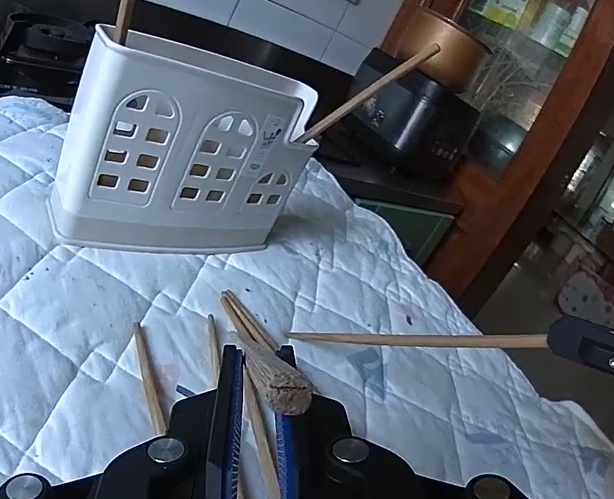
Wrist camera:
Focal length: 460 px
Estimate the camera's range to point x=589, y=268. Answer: 428.3 cm
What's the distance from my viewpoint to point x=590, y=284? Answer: 352.3 cm
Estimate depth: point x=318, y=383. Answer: 30.4 cm
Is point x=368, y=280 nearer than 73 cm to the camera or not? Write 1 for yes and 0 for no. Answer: 1
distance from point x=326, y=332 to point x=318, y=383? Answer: 5.9 cm
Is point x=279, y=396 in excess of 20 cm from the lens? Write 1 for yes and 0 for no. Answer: 0
